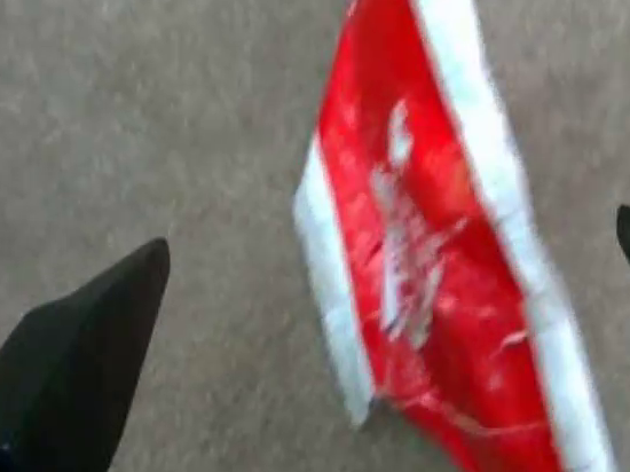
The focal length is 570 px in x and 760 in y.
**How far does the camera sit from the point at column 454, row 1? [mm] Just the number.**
149

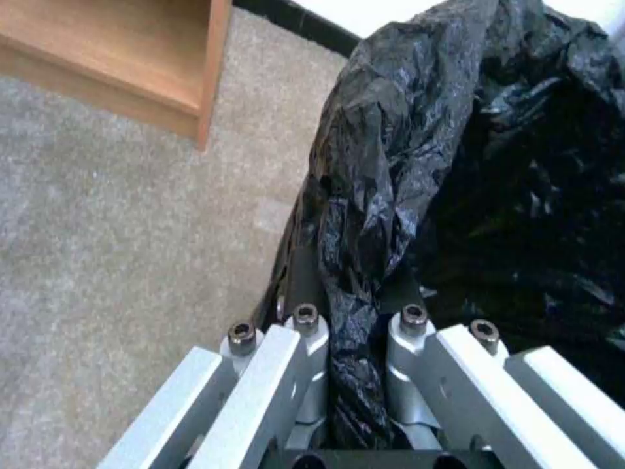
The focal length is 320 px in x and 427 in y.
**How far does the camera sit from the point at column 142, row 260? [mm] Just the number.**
417

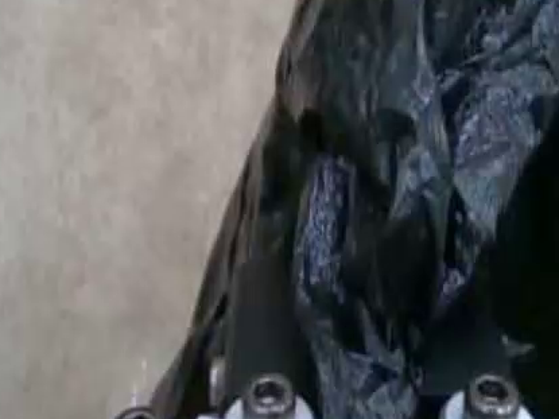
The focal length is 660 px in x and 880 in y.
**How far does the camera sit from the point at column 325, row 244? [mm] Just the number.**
108

